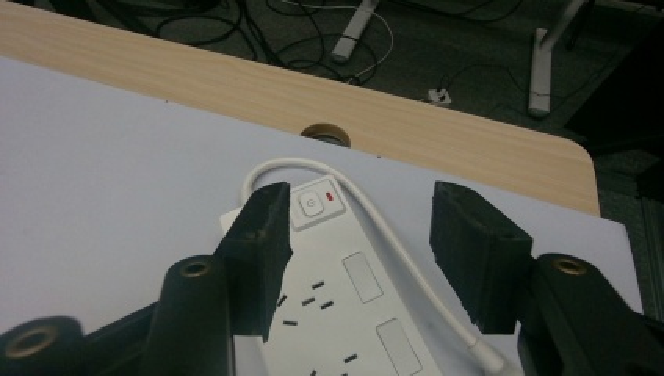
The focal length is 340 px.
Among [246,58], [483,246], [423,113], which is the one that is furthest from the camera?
[246,58]

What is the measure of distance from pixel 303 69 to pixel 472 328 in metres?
1.23

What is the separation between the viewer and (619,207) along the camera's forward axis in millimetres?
1016

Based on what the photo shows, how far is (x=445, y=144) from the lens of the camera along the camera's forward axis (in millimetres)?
323

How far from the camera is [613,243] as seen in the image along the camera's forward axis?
25.1 centimetres

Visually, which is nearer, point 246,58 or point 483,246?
point 483,246

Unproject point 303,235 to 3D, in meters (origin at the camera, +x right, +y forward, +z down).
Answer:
(-0.018, 0.219, 0.030)

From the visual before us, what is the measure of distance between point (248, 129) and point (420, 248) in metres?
0.17

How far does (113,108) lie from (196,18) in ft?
4.49

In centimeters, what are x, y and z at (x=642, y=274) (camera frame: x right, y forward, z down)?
(83.9, 90.7, 23.2)

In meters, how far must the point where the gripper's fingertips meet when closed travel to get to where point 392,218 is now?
0.15

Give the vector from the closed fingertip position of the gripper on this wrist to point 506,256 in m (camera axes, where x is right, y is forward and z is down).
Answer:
(0.026, -0.044, 0.005)

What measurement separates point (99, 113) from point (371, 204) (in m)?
0.26

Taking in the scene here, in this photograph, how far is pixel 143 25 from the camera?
4.485 ft

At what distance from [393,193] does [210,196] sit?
142mm

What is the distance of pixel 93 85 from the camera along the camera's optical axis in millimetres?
320

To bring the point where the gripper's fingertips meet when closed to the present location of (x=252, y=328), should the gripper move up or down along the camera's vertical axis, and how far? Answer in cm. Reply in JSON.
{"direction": "down", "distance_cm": 2.2}

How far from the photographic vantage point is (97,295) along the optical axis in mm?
220

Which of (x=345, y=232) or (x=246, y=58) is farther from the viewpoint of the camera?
(x=246, y=58)

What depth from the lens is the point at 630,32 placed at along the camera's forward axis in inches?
58.48

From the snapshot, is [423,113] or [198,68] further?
[198,68]

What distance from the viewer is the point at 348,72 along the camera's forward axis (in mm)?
1295

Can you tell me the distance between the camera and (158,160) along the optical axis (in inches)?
10.89

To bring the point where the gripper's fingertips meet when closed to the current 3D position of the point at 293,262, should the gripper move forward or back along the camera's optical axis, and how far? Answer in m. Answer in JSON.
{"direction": "forward", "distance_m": 0.098}

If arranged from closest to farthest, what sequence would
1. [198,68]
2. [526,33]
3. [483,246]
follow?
[483,246]
[198,68]
[526,33]

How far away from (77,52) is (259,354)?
1.263ft

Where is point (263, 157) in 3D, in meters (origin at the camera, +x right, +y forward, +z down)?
(-0.055, 0.282, -0.026)
